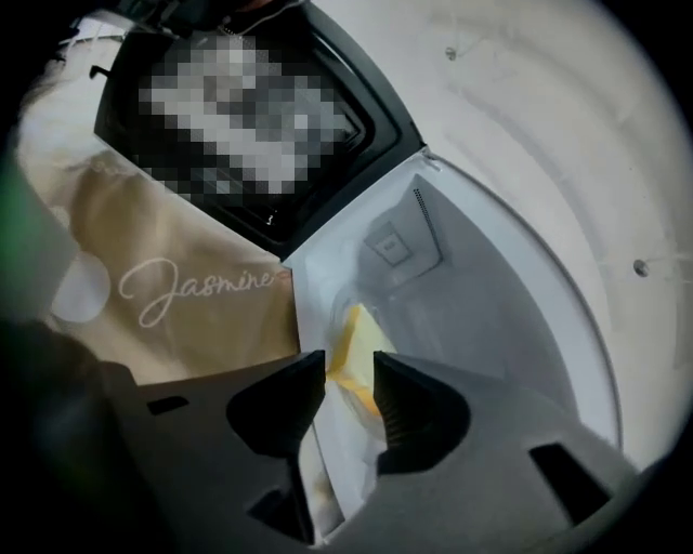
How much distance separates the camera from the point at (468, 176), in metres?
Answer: 0.120 metres
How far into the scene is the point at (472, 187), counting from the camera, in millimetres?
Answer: 116 millimetres
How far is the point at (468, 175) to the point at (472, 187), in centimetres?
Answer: 1.7 centimetres
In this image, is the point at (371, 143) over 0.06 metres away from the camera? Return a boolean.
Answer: true
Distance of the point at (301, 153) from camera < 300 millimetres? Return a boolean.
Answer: true
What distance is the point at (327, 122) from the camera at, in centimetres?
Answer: 13.5 centimetres
